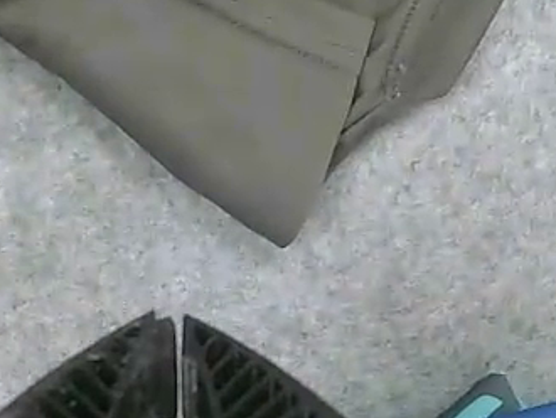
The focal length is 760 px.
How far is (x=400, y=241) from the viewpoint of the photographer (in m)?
0.287

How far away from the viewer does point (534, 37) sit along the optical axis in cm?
28.8

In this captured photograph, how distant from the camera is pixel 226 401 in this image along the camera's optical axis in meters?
0.112

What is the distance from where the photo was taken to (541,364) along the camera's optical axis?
0.318 metres

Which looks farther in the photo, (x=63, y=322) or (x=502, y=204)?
(x=502, y=204)

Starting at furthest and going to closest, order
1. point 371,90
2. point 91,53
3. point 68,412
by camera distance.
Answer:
1. point 371,90
2. point 91,53
3. point 68,412

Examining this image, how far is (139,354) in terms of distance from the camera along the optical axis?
0.119 meters

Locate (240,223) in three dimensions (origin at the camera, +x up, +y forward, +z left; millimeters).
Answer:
(-5, 265, 13)

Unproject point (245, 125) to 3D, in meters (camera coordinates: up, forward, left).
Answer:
(0.028, 0.255, 0.011)

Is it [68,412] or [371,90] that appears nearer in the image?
[68,412]

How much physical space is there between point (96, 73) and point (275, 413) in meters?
0.161

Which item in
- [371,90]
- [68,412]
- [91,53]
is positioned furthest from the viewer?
[371,90]

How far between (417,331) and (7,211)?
0.157 metres

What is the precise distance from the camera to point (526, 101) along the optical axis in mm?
292

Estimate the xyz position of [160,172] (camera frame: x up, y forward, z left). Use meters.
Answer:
(0.012, 0.253, 0.039)

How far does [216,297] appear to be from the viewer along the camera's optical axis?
0.268 metres

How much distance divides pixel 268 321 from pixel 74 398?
173mm

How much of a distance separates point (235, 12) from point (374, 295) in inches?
4.50

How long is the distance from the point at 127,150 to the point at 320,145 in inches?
2.58

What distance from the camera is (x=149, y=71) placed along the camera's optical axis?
0.245 m

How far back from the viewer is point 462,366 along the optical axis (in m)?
0.306

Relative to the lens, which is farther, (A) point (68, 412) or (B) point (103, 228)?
(B) point (103, 228)

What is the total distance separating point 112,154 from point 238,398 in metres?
0.149
